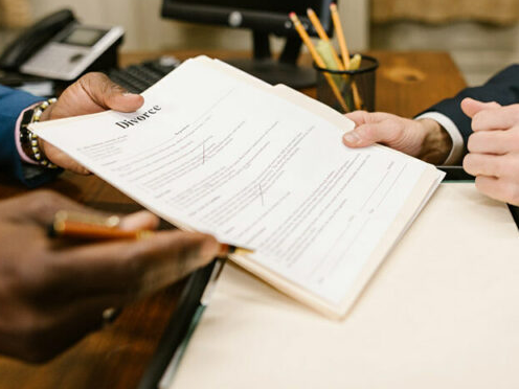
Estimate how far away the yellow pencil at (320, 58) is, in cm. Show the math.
Edge pixels: (291, 11), (350, 111)
Physical size across the line of sight ≈ 17.9 cm
Apparent size = √((350 - 291)² + (111 - 11)²) = 116 px
Focal length ≈ 530 px
Depth = focal length · physical size / apparent size = 530 · 17.9 / 116 = 81.8 cm
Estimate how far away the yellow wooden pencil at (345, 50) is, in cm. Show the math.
Edge pixels: (330, 4), (361, 108)
Physical size across the line of sight ≈ 17.0 cm
Apparent size = √((361 - 330)² + (108 - 4)²) = 109 px
Depth = focal length · physical size / apparent size = 530 · 17.0 / 109 = 82.7 cm
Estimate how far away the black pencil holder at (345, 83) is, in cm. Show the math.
Edge pixels: (316, 83), (376, 83)
Physical size across the line of sight ≈ 9.2 cm
Apparent size = 376 - 316 = 60 px
Depth = focal length · physical size / apparent size = 530 · 9.2 / 60 = 81.3 cm
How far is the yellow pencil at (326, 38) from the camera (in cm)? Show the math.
Edge pixels: (307, 11), (345, 68)
Physical size across the line of sight ≈ 11.7 cm
Apparent size = √((345 - 307)² + (68 - 11)²) = 69 px
Depth = focal length · physical size / apparent size = 530 · 11.7 / 69 = 89.9 cm
